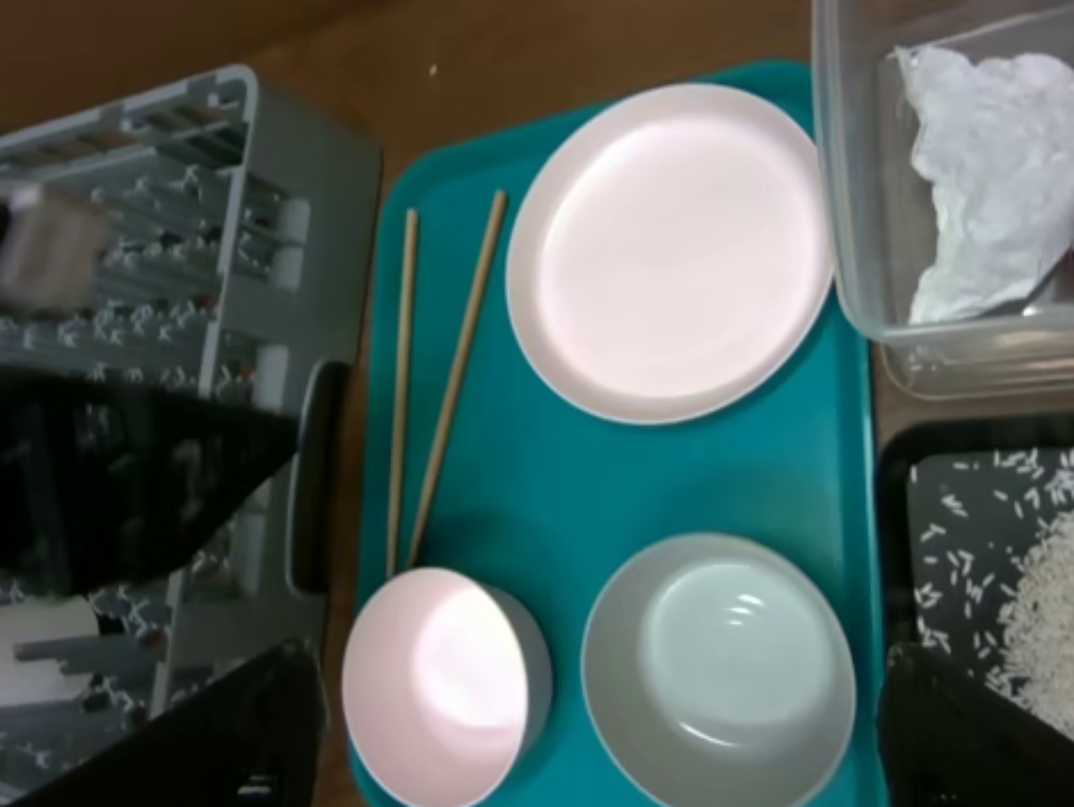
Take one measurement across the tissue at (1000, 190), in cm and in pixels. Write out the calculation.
Actual span ≈ 10.7 cm
Edges: (995, 59), (1005, 299)
Apparent span = sqrt((1005 - 995)^2 + (299 - 59)^2) = 240 px
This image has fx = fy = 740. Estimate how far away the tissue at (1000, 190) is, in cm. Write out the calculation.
Depth = focal length * actual span / apparent span = 740 * 10.7 / 240 = 33.0 cm
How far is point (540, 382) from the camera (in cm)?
43.6
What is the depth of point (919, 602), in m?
0.33
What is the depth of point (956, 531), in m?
0.33
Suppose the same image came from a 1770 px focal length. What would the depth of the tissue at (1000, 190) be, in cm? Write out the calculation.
Depth = focal length * actual span / apparent span = 1770 * 10.7 / 240 = 78.9 cm
